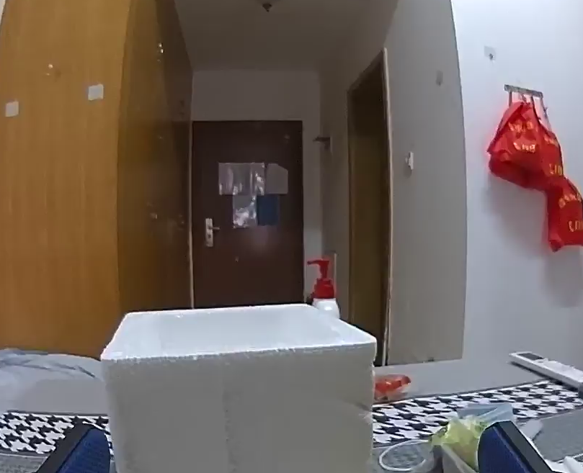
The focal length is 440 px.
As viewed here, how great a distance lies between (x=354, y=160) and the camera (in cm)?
306.4

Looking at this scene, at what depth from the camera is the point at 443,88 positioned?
1.711 meters

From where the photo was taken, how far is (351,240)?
3103 millimetres

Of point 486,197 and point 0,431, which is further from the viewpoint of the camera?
point 486,197

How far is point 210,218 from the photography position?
13.302 ft

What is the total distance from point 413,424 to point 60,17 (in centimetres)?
183.9

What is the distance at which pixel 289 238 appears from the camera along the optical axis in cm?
414.4

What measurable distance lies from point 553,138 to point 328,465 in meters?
1.688

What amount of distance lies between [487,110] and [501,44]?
0.336 m

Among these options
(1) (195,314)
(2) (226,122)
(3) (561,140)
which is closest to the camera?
(1) (195,314)

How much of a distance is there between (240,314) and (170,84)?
261.5cm

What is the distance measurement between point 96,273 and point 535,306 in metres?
1.694

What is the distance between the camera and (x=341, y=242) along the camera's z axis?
133.51 inches

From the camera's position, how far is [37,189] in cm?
145.8

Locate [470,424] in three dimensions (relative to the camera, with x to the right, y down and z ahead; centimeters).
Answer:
(16.4, 16.6, 35.3)

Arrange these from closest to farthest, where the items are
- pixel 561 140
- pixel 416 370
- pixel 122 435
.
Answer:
pixel 122 435, pixel 416 370, pixel 561 140

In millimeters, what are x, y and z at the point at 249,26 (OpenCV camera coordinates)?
(-317, -1627, 3145)

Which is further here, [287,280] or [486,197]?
[287,280]

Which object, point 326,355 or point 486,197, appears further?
point 486,197

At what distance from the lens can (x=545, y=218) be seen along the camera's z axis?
159.3 cm

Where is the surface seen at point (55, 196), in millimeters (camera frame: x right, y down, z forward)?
(-863, -168, 1470)

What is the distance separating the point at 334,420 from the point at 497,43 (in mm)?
1803

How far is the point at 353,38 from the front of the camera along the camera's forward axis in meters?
2.979
